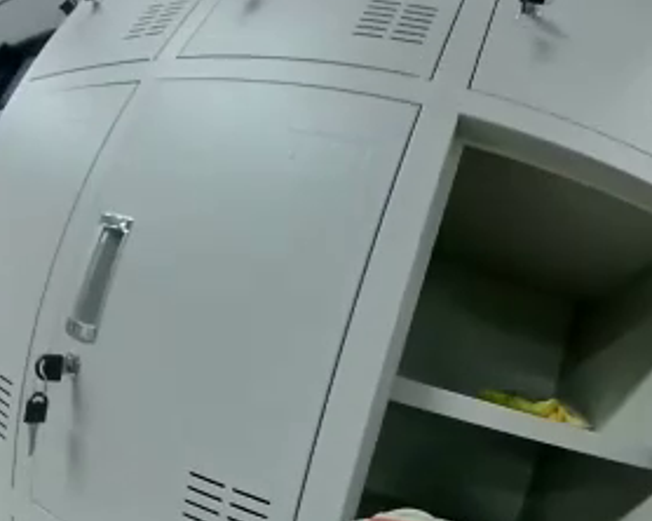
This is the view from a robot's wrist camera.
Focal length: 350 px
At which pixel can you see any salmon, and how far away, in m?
No salmon visible
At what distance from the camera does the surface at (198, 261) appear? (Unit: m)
0.279 m
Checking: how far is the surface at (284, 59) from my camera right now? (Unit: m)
0.333 m
